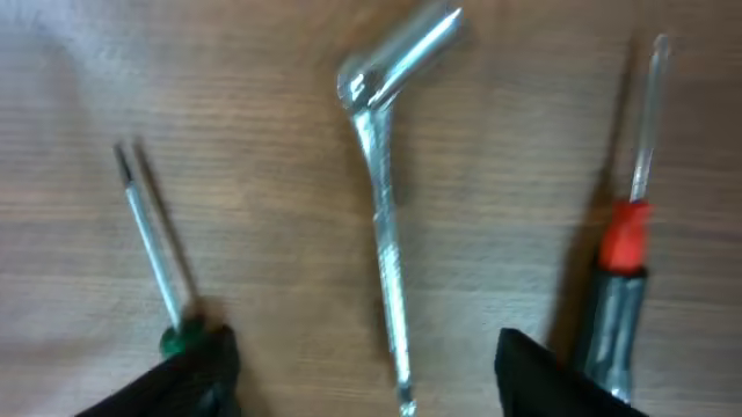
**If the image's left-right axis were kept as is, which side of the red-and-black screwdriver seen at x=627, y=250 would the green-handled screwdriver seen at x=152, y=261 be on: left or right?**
Left.

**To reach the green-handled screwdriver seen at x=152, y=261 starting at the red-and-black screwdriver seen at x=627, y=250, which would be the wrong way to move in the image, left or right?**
Right.

